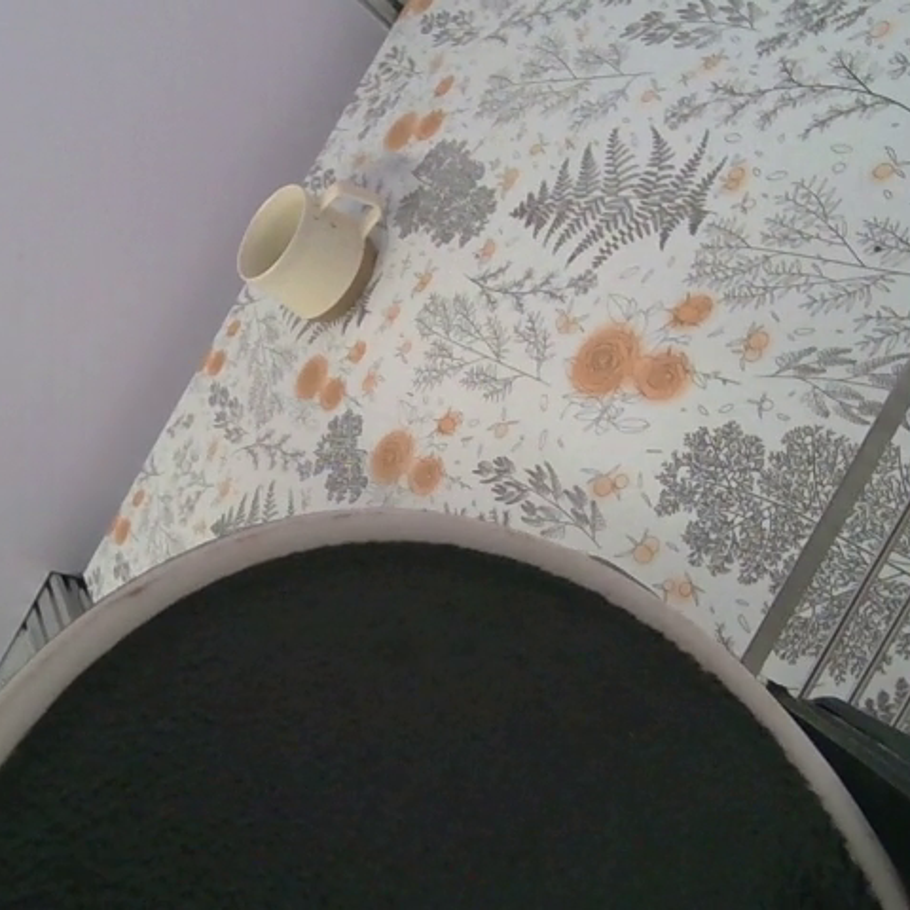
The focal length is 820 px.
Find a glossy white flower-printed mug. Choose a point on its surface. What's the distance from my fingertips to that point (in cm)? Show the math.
Where the fingertips would meet: at (393, 751), depth ~ 9.5 cm
Glossy white flower-printed mug: at (304, 247), depth ~ 63.8 cm
Forward = object depth - fingertip depth = 63.8 - 9.5 = 54.3 cm
Right of the fingertips ~ -5.9 cm
Down from the fingertips ~ -20.2 cm
Straight-line distance = sqrt(forward**2 + right**2 + down**2) = sqrt(54.3**2 + (-5.9)**2 + (-20.2)**2) = 58.2 cm
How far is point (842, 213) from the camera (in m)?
0.400
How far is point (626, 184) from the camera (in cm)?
50.9
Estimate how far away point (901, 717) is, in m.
0.312
